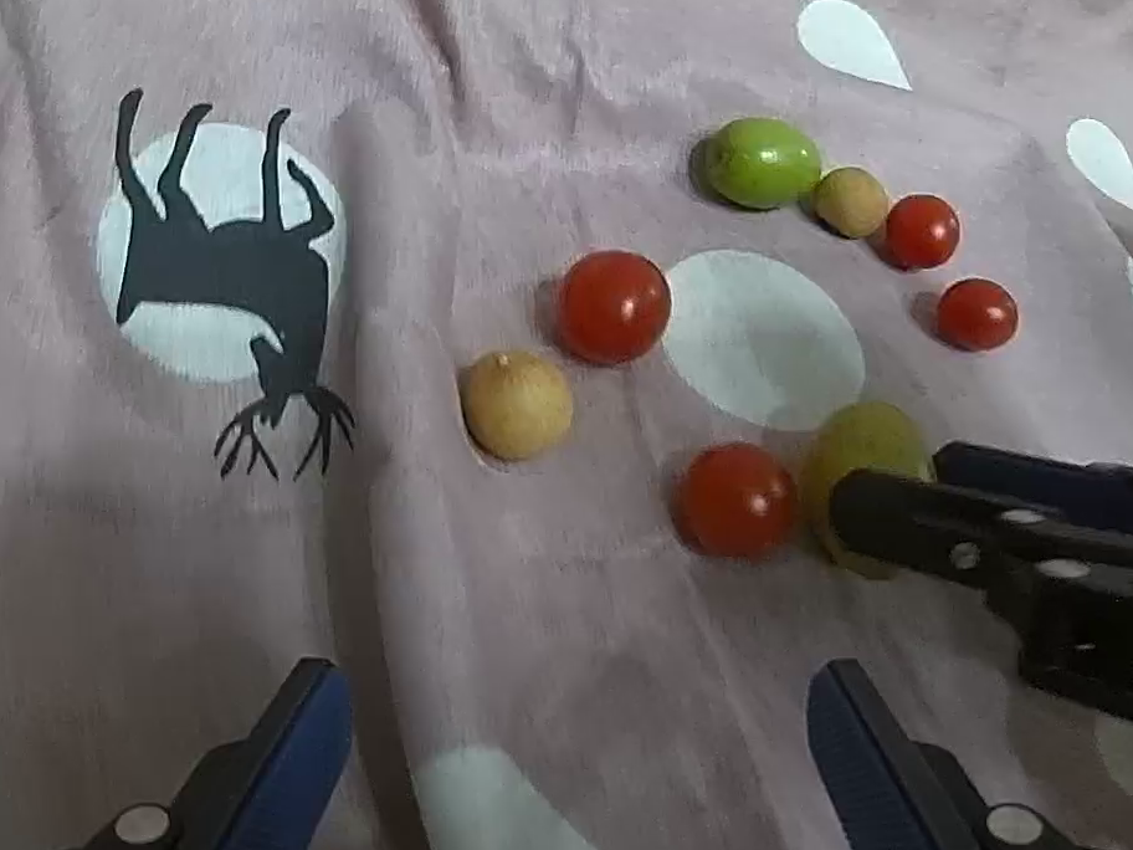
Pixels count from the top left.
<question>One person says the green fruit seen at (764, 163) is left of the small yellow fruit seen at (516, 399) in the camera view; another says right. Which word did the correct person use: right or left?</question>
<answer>right</answer>
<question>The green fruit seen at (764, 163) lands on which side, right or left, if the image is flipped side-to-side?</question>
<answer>left</answer>
